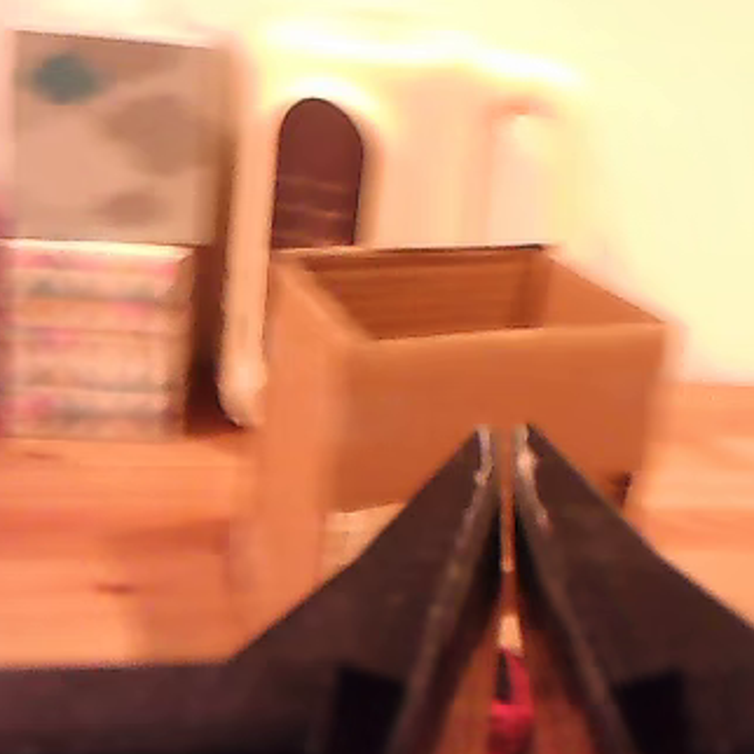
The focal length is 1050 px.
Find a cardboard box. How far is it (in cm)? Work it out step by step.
Location: (118, 118)
Edge pixels: (12, 133), (218, 142)
Size in pixels = √((218 - 12)² + (142 - 133)²) = 206 px
True size ≈ 11.4 cm
Depth = focal length × true size / size in pixels = 1050 × 11.4 / 206 = 58.1 cm
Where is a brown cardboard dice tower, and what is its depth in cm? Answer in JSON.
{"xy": [399, 347], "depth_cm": 41.0}
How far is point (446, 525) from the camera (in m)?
0.100
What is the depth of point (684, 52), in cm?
75.2
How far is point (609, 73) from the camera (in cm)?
74.9
